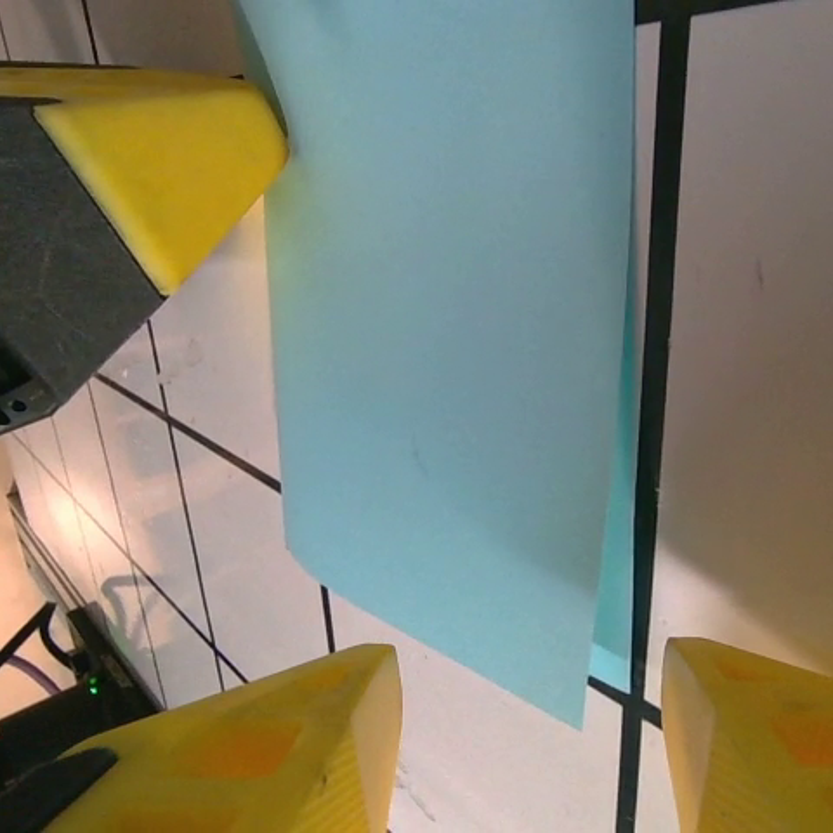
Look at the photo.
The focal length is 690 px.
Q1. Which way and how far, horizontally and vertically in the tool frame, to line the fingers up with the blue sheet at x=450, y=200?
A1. 1.2 cm left, 5.5 cm up

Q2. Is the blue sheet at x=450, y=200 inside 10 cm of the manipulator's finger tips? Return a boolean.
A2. True

